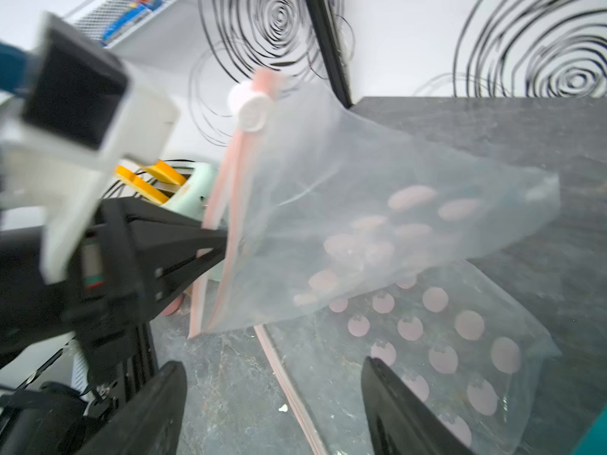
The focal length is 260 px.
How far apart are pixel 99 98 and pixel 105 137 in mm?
13

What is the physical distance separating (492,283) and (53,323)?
36.3 centimetres

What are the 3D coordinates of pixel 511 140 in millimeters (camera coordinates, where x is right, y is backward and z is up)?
(298, -406, 118)

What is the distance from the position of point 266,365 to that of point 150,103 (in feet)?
1.012

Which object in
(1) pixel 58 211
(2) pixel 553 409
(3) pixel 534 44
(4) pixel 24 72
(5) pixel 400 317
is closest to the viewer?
(4) pixel 24 72

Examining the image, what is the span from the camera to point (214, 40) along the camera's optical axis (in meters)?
0.491

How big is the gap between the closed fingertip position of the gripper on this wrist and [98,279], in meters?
0.085

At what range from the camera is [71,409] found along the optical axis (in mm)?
267

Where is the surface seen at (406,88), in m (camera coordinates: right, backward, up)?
(0.224, -0.593, 0.288)

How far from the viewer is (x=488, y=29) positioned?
17.28 inches

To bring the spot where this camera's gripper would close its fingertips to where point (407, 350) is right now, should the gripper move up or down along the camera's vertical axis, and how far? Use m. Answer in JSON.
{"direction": "down", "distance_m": 0.067}

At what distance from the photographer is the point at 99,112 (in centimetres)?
8.2

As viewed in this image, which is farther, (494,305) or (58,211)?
(494,305)

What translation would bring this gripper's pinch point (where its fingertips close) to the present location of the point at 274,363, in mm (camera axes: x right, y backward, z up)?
(-27, -222, -108)

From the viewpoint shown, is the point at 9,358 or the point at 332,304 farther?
the point at 332,304

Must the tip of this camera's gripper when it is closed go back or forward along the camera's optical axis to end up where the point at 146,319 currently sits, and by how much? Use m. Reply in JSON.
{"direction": "forward", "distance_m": 0.057}

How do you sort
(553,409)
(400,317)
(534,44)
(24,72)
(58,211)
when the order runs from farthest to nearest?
(534,44) → (400,317) → (553,409) → (58,211) → (24,72)

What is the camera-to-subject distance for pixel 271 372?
12.26 inches

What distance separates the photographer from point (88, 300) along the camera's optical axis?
0.317 ft

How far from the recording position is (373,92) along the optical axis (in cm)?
66.2

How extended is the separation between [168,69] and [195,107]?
77 millimetres

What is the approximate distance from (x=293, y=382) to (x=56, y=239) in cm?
27.4

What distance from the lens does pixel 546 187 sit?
13.36 inches

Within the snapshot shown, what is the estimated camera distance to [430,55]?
521mm

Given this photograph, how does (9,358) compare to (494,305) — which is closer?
(9,358)

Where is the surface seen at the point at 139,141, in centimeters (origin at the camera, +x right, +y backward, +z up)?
(-6.6, -9.5, 3.3)
